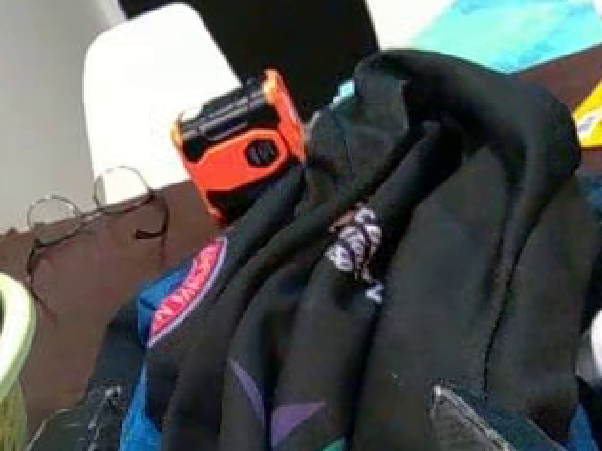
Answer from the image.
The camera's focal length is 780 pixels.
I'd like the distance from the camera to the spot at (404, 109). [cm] 27.1 cm.
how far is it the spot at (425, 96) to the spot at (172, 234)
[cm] 37.7 cm.
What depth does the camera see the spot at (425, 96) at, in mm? 273 mm.
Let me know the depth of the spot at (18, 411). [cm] 29.7 cm.
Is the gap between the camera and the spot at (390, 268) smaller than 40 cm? Yes.
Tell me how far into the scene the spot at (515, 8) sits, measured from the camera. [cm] 94.4 cm.
